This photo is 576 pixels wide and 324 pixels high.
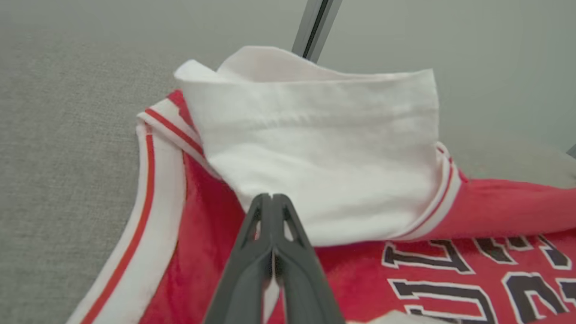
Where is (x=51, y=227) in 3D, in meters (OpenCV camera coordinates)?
(-0.104, 0.028, 0.122)

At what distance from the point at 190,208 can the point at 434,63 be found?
772 millimetres

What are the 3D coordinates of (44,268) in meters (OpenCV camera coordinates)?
(-0.097, 0.042, 0.109)

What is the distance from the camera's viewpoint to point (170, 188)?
0.157 meters

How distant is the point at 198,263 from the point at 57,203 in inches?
2.87

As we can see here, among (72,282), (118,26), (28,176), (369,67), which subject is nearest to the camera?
(72,282)

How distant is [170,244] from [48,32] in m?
0.261

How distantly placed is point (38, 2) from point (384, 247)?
2.393ft

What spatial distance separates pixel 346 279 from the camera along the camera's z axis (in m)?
0.144

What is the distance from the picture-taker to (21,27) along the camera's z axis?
0.253 metres

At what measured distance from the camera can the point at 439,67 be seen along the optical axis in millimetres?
753

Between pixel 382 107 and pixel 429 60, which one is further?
pixel 429 60

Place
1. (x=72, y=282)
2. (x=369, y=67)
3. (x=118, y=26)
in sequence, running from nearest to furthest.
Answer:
(x=72, y=282) → (x=118, y=26) → (x=369, y=67)

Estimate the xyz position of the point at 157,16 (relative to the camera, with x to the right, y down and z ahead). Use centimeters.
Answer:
(-25.9, -29.0, 58.8)

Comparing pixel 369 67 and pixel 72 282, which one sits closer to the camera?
pixel 72 282

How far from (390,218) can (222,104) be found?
0.097 meters

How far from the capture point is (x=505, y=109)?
0.869 metres

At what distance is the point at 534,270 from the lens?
0.184 meters

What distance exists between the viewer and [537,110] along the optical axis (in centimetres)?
89.0

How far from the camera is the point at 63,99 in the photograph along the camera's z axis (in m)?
0.188

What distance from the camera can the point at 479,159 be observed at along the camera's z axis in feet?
1.161

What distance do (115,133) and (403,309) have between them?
190mm
